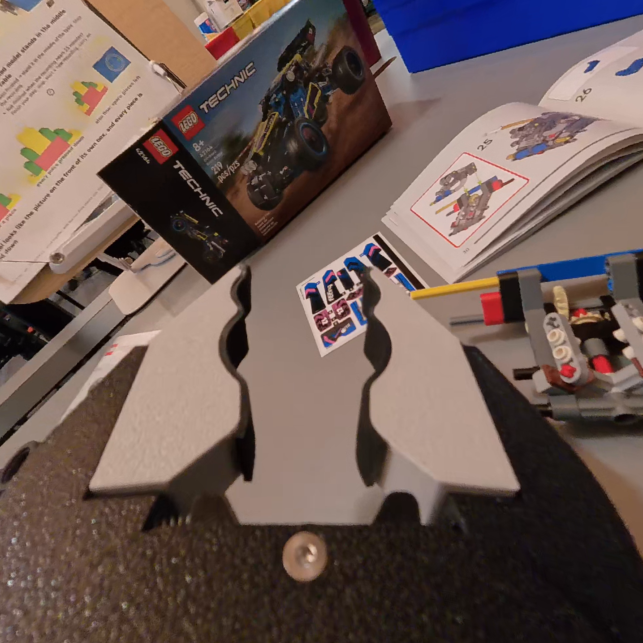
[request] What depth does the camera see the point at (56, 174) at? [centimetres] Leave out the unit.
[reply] 34.5
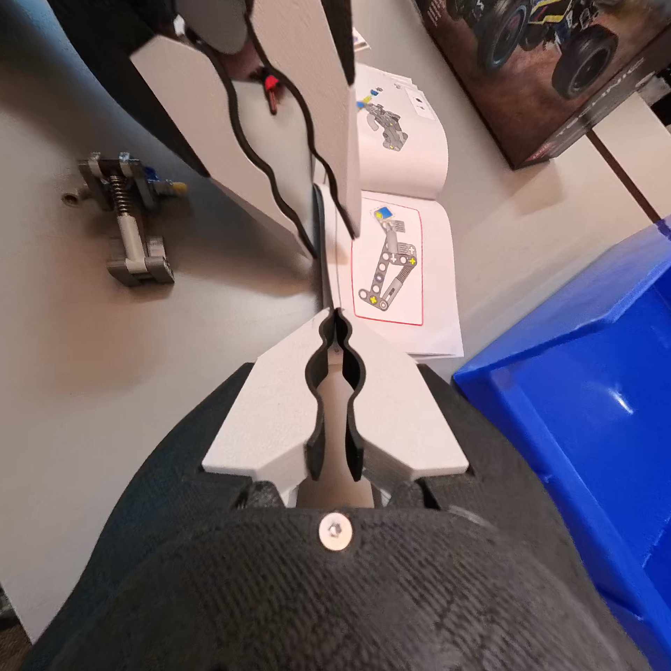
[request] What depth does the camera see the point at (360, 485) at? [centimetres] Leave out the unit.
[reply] 16.3
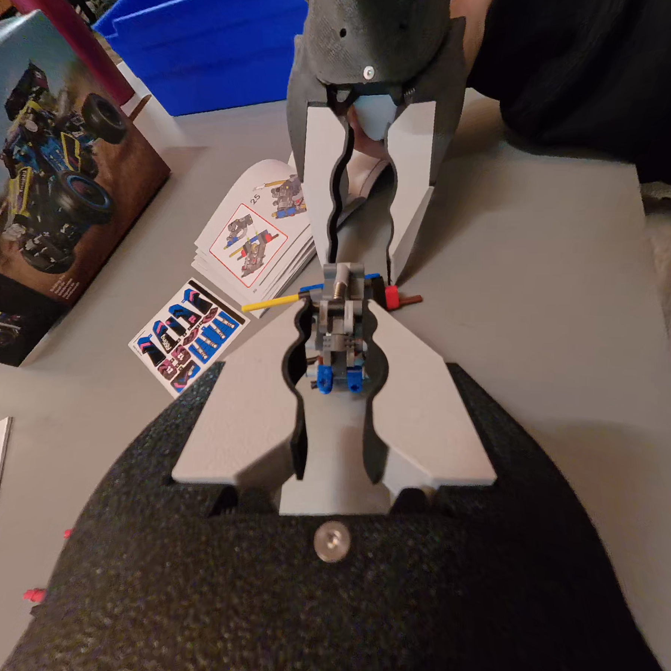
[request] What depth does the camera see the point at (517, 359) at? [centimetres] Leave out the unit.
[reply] 17.1
